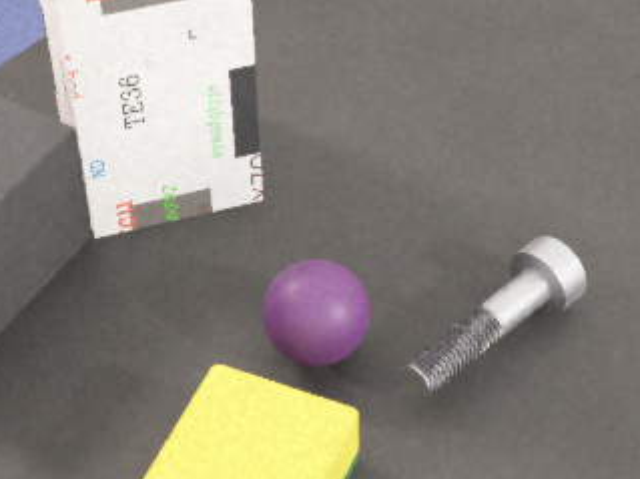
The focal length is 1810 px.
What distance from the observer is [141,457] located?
70.0 cm

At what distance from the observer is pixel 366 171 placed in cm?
80.6

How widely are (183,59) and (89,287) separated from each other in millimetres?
108

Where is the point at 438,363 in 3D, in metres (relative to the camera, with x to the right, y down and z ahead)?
(0.046, 0.048, 0.702)

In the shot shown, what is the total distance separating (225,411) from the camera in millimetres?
674

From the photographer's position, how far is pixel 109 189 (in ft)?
2.498

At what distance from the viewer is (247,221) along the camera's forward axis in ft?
2.578

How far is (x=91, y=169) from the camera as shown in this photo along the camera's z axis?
750 millimetres

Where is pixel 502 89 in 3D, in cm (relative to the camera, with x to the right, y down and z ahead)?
(8.5, -7.0, 84.2)

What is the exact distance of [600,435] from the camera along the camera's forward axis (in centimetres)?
70.3

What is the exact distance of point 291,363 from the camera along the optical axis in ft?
2.399
